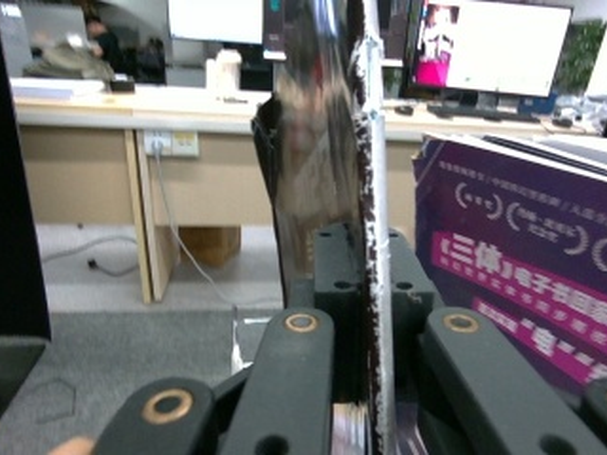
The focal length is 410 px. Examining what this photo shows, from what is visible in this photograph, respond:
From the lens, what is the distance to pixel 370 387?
7.4 cm

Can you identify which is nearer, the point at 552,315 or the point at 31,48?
the point at 552,315

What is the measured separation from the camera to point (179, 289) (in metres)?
1.734

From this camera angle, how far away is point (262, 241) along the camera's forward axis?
2.196 m

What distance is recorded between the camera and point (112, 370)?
129.7cm

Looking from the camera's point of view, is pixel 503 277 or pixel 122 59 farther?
pixel 122 59

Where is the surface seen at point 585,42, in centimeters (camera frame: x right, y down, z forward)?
(187.0, -122.8, 262.9)

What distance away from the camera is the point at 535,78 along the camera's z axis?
1699 millimetres

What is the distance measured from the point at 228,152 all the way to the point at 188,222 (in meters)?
0.311

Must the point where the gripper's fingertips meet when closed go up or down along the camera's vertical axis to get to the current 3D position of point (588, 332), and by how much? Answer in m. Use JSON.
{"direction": "down", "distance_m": 0.037}

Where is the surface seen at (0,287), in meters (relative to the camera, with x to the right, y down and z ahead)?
(-0.804, 0.159, 1.122)

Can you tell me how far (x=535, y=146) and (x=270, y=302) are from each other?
1530 mm

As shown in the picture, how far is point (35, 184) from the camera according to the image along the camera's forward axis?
1.393 meters

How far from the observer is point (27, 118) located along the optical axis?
1274mm

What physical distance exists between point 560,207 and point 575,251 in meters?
0.020

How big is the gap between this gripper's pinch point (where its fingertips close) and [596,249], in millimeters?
116

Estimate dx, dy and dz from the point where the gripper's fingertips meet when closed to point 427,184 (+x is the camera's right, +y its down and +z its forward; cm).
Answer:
(6.1, -3.4, 13.4)

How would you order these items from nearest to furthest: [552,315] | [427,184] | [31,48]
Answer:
[552,315]
[427,184]
[31,48]

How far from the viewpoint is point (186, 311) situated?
1.593m

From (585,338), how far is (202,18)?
378.8 centimetres

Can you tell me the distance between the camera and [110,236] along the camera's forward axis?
213.0cm

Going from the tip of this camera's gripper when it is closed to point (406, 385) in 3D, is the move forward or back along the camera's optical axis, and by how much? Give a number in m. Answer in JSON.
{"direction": "back", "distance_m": 0.032}

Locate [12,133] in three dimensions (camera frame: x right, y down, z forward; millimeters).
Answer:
(-655, -212, 950)

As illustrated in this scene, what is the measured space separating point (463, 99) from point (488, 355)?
6.417 feet

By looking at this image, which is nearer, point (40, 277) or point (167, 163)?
point (40, 277)

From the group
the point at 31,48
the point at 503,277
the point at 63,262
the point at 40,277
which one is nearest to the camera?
the point at 503,277

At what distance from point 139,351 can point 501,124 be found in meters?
1.562
